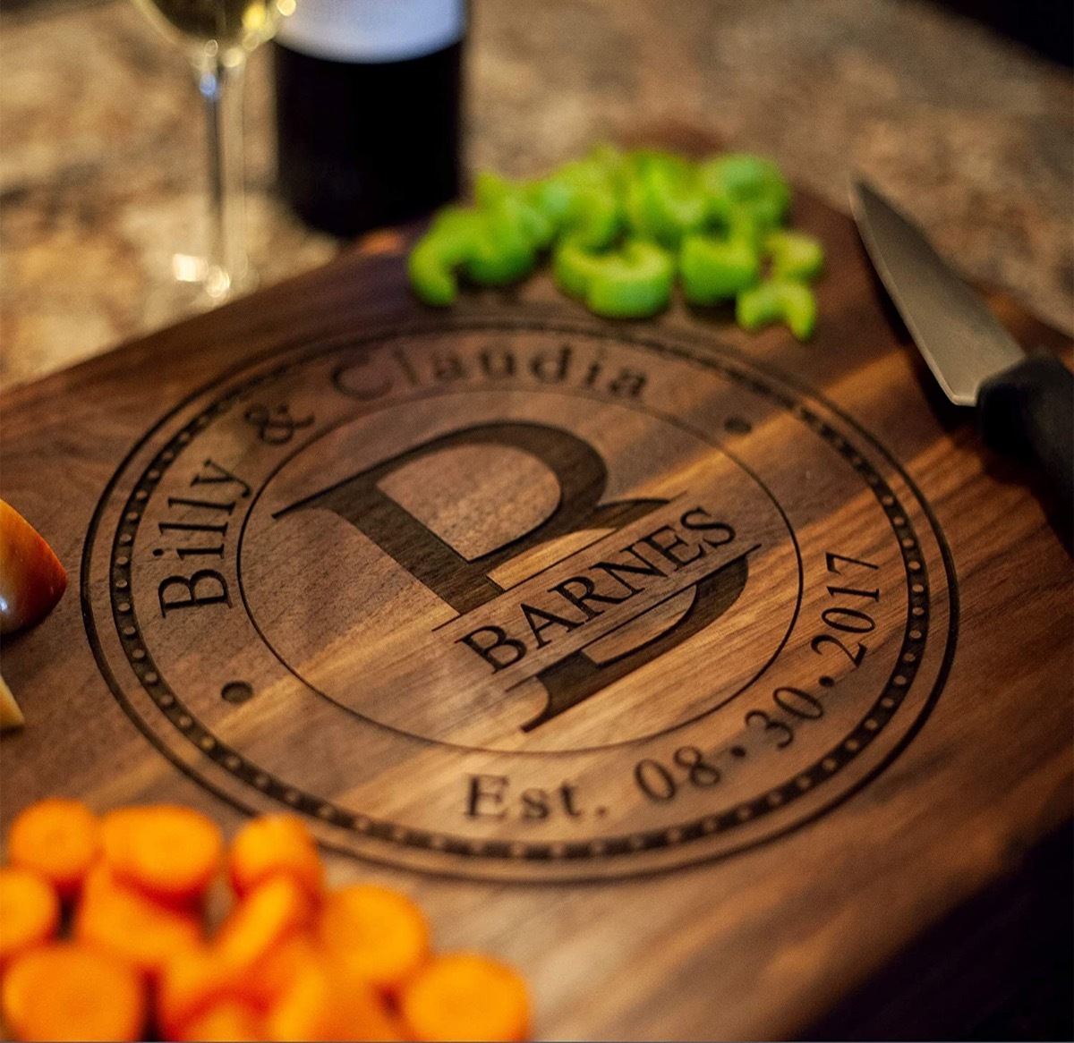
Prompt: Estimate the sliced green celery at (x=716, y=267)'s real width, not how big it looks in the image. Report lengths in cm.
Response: 1.8 cm

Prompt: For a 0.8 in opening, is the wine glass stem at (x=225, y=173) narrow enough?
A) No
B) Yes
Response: B

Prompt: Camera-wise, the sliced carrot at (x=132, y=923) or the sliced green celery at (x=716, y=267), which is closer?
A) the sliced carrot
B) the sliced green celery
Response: A

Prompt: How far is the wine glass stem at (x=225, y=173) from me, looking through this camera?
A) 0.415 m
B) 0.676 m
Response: B

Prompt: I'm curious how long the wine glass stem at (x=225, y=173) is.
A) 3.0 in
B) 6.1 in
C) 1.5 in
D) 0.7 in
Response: A

